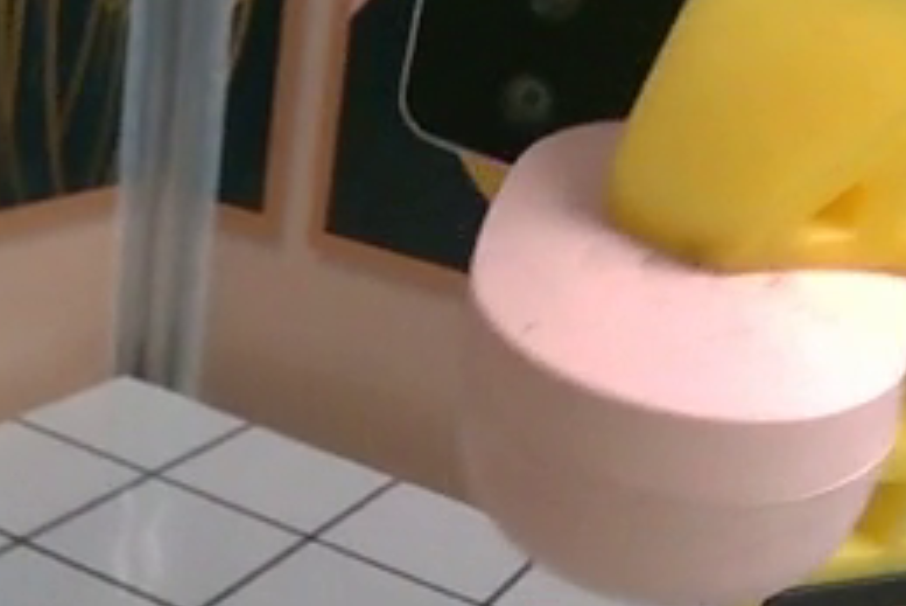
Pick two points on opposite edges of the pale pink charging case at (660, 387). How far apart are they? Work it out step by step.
Actual size ≈ 3.8 cm
Endpoints: (474, 290), (868, 496)
Size in pixels = √((868 - 474)² + (496 - 290)²) = 445 px
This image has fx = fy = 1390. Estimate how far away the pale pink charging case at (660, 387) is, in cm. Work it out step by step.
Distance from the camera = focal length × actual size / size in pixels = 1390 × 3.8 / 445 = 11.9 cm
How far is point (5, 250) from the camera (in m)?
0.756
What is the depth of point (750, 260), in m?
0.120
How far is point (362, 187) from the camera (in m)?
0.812
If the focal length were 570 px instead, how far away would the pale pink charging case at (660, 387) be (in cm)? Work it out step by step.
Distance from the camera = focal length × actual size / size in pixels = 570 × 3.8 / 445 = 4.9 cm
